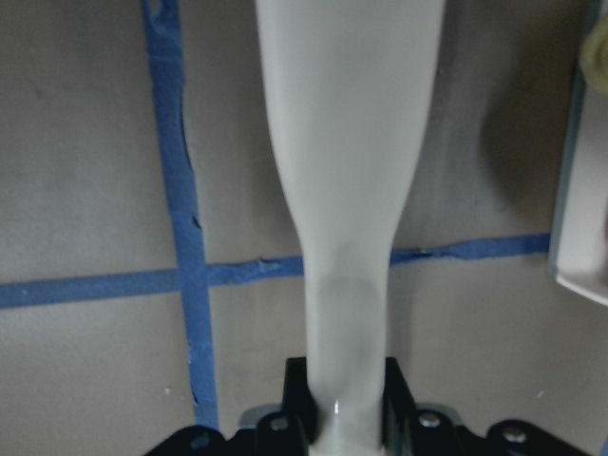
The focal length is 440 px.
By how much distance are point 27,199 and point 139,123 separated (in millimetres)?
44

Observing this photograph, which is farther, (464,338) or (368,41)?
(464,338)

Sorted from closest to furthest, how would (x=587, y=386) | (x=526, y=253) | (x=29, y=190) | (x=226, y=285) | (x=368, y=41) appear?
(x=368, y=41) < (x=29, y=190) < (x=226, y=285) < (x=526, y=253) < (x=587, y=386)

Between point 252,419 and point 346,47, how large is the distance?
6.30 inches

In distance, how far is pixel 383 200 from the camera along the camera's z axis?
0.127 m

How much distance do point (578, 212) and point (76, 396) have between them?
0.718 feet

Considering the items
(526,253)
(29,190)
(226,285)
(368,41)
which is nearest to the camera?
(368,41)

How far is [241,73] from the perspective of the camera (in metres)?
0.137

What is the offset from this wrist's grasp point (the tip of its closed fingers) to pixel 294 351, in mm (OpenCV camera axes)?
(-17, -5, 29)

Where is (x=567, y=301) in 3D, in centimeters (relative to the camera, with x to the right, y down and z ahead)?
(12.4, 3.4, 20.9)

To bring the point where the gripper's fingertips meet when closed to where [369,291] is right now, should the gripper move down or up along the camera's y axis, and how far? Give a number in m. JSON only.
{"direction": "up", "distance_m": 0.039}

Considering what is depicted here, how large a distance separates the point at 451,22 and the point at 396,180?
6.0 centimetres

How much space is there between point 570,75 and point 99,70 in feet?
0.525

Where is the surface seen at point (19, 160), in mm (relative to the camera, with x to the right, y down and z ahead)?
(-88, -21, 135)

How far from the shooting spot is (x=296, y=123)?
0.399 feet

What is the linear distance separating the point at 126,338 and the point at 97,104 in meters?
0.088

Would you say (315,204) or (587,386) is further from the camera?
(587,386)

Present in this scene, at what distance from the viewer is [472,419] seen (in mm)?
232

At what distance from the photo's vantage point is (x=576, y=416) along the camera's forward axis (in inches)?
9.85

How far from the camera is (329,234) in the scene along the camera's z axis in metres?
0.127

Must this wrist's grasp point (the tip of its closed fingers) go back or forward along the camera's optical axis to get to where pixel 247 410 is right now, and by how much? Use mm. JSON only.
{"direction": "forward", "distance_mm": 35}

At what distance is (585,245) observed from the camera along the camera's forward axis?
7.46 inches

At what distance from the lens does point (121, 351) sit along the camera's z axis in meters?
0.171

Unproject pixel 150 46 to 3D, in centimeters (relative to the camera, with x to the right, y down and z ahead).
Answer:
(-4.6, -5.4, 12.9)

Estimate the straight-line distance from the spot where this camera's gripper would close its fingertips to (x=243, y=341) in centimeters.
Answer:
4.5

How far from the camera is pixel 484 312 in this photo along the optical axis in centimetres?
20.1

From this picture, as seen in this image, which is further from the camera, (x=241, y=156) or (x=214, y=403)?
(x=214, y=403)
